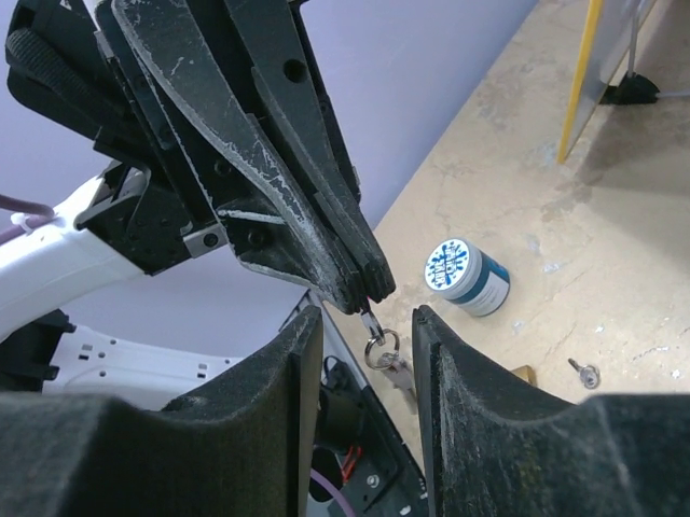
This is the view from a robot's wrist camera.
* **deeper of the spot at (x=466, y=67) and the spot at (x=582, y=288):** the spot at (x=466, y=67)
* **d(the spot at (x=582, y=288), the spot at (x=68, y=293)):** 43 centimetres
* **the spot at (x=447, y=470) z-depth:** 8 centimetres
